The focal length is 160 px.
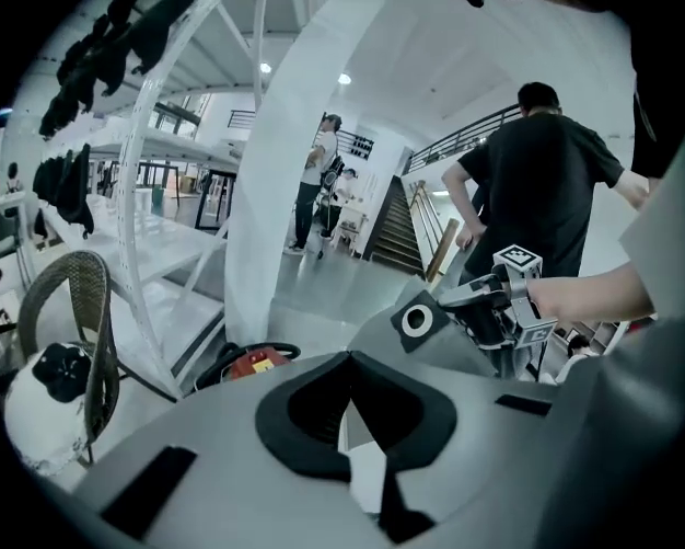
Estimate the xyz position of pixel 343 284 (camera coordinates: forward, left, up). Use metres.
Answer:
(1.673, -0.006, -0.100)

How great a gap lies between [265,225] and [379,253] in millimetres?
2528

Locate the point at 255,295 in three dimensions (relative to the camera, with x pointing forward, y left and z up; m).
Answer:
(0.774, 0.434, -0.104)

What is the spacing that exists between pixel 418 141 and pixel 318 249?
18.574 ft

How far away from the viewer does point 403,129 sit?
4.446 metres

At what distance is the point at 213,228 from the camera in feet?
5.735

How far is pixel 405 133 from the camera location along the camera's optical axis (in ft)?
14.803

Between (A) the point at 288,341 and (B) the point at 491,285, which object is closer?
(B) the point at 491,285

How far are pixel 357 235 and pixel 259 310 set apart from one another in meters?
2.267

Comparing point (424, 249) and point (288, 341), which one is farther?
point (424, 249)

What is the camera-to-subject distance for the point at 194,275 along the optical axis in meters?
0.556

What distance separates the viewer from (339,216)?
9.138ft

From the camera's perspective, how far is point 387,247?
317.0 centimetres

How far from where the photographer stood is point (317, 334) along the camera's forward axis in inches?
42.60

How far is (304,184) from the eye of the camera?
160.8cm

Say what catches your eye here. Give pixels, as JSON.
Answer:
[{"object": "bag", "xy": [430, 347]}]

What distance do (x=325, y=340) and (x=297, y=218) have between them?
136.7cm

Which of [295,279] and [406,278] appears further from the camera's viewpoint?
[406,278]
